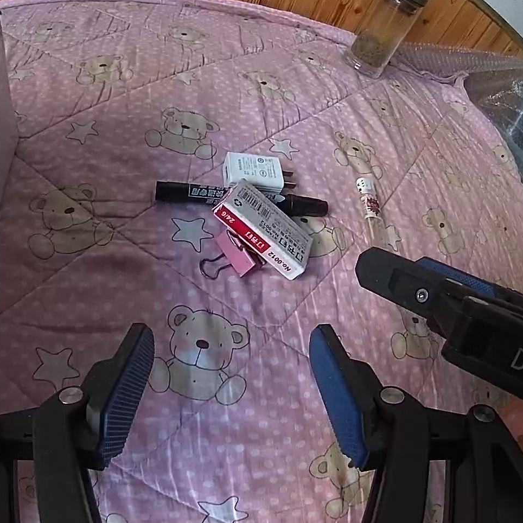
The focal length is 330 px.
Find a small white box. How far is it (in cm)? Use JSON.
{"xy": [244, 210], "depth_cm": 20.8}
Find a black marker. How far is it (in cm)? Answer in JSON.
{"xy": [178, 193], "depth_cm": 23.2}
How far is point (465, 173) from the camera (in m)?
0.393
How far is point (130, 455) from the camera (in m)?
0.152
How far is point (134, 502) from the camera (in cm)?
13.8
